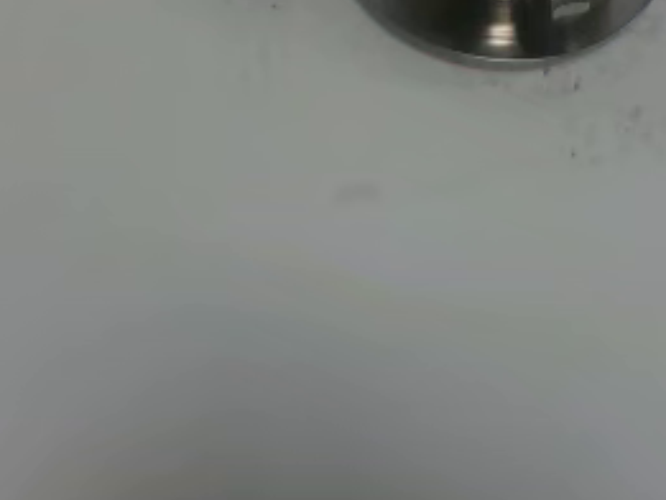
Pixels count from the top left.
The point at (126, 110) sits 0.406 m from the camera.
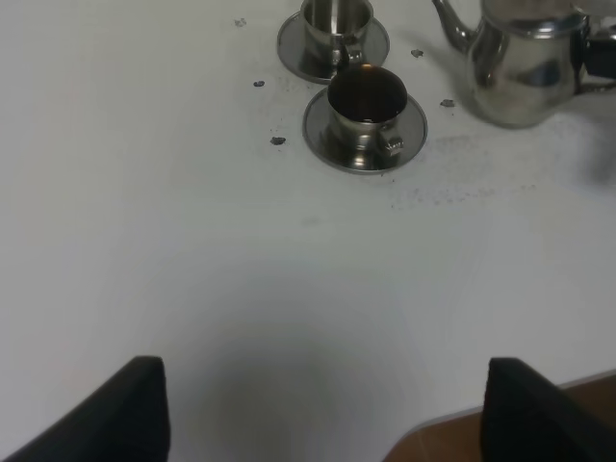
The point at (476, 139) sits 0.429 m from the camera.
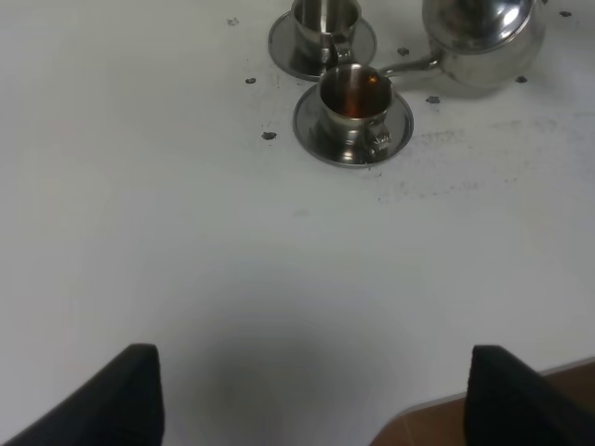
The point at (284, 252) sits 0.377 m from the camera.
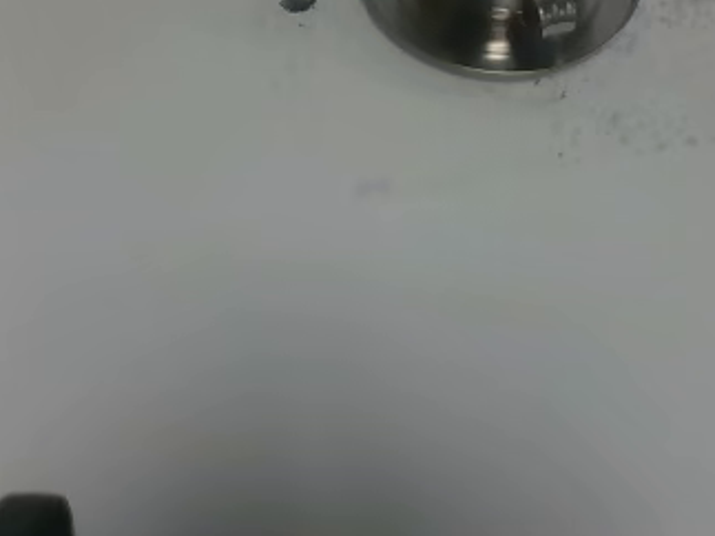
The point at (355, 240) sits 0.384 m from the camera.
